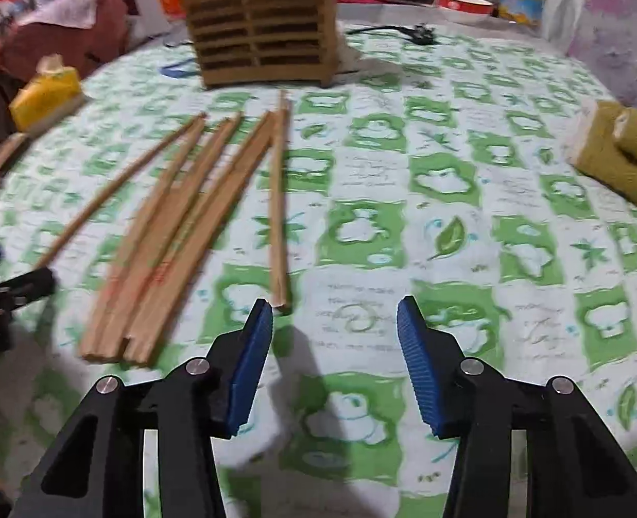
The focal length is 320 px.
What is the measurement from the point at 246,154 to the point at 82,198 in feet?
0.469

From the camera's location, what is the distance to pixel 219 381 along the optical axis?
7.4 cm

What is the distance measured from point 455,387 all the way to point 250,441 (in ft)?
0.259

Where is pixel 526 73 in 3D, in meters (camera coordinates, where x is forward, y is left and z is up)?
(0.289, -0.266, 0.230)

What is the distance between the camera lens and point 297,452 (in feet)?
0.336

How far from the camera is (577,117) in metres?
0.229

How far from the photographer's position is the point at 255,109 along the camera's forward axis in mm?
248

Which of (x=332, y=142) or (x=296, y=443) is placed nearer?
(x=296, y=443)

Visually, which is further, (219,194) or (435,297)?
(219,194)

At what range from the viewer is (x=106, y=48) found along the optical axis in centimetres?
131.7

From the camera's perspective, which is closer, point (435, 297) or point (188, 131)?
point (435, 297)

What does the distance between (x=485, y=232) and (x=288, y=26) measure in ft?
0.791

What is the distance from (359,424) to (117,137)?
30.9 centimetres

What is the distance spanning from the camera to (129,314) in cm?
13.6

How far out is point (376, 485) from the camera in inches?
3.62

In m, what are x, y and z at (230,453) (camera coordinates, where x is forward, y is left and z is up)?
(0.102, 0.034, -0.075)

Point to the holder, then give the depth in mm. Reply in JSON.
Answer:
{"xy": [263, 30], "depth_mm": 234}

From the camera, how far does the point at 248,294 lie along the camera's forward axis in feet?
0.474
